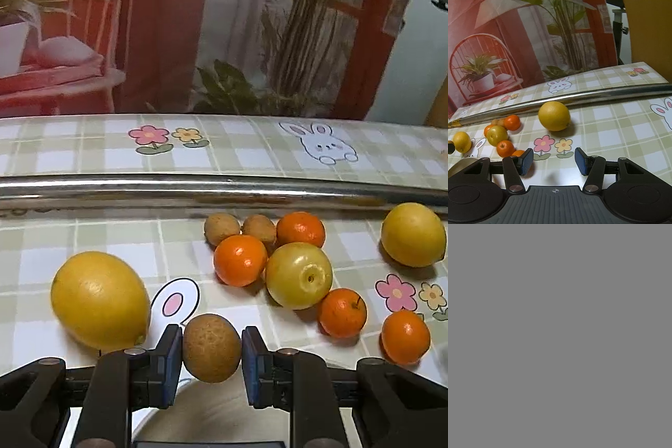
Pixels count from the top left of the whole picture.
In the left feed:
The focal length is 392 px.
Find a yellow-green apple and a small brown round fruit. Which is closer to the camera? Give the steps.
Yellow-green apple: at (299, 275), depth ~ 24.1 cm
Small brown round fruit: at (212, 348), depth ~ 13.4 cm
Depths: 13.4 < 24.1
Closer: small brown round fruit
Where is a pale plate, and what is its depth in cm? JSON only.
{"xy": [217, 416], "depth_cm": 19.9}
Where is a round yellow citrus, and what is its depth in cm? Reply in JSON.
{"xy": [413, 235], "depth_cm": 28.3}
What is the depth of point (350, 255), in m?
0.31
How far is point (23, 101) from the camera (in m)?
0.51
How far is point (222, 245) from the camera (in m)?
0.26
